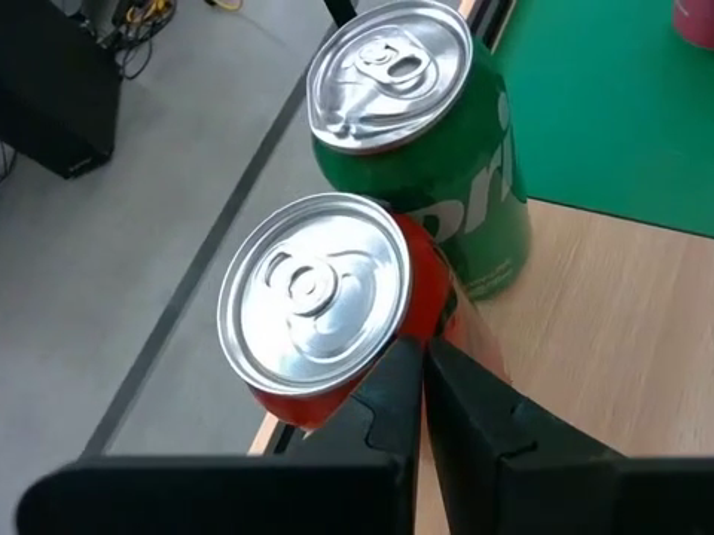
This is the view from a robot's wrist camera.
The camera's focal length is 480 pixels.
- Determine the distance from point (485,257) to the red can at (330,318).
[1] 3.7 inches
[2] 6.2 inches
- [1]
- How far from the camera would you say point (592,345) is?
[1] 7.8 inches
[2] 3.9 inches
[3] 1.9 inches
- [1]
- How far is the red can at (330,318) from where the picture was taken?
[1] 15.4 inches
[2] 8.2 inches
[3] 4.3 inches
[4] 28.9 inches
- [3]
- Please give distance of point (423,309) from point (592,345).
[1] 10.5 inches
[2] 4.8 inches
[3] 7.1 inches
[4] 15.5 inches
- [2]
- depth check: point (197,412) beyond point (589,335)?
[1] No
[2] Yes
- [2]
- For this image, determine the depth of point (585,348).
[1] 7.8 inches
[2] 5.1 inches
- [1]
